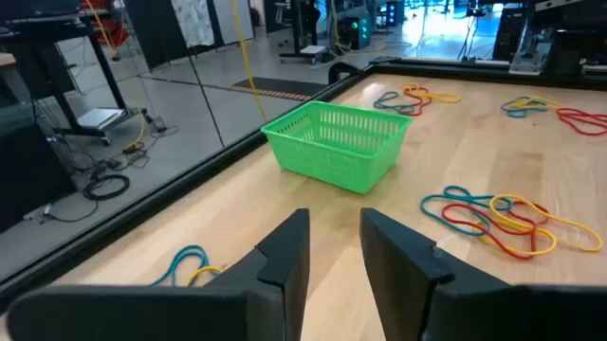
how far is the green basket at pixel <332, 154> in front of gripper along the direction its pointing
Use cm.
21.4 centimetres
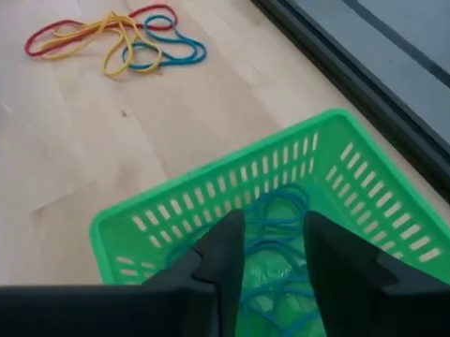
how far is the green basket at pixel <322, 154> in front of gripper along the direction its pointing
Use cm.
9.2 centimetres
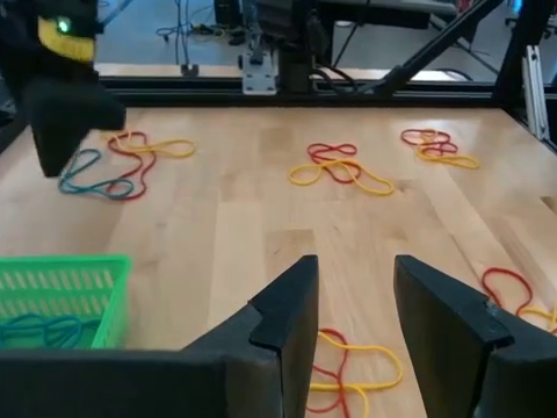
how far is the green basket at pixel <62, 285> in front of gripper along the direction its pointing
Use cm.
13.0 centimetres
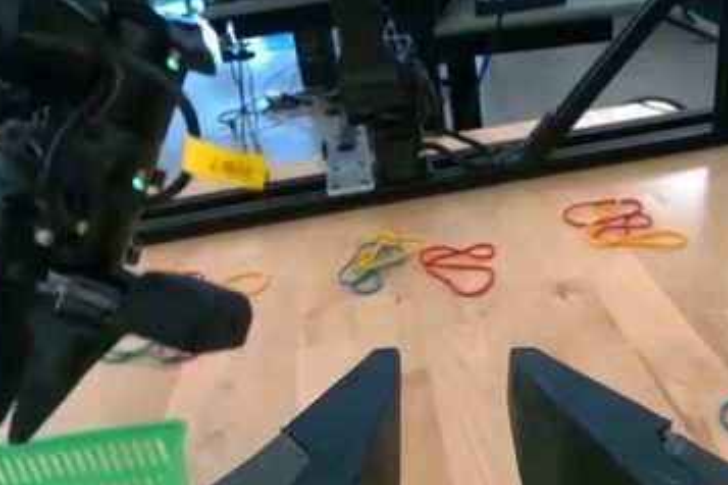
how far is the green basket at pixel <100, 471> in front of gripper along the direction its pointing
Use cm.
22.1 centimetres
